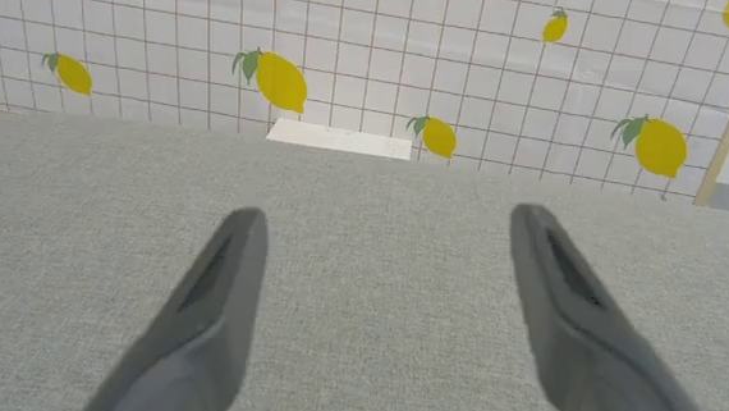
The camera depth at point (542, 126) is 93.9 cm.
Checking point (636, 23) against point (485, 374), the one with less depth is point (485, 374).
Going straight from point (542, 126) to point (636, 23) covers 19.1 cm.
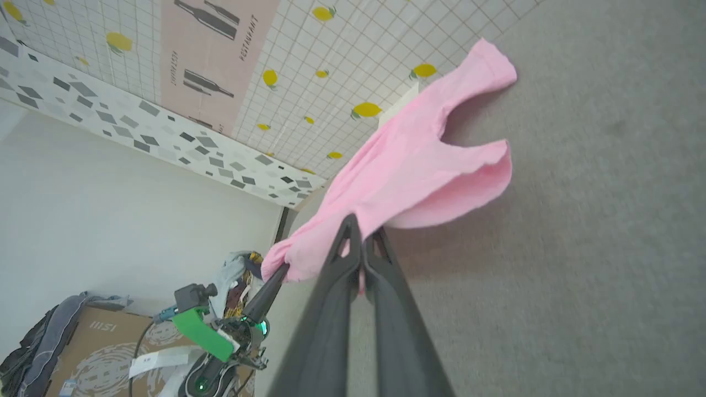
The camera depth at point (654, 135) is 14.3 cm.
Checking point (230, 149) against point (609, 67), the one with less depth is point (609, 67).
Going straight from point (431, 237) to point (230, 149) covers 135.7 cm.
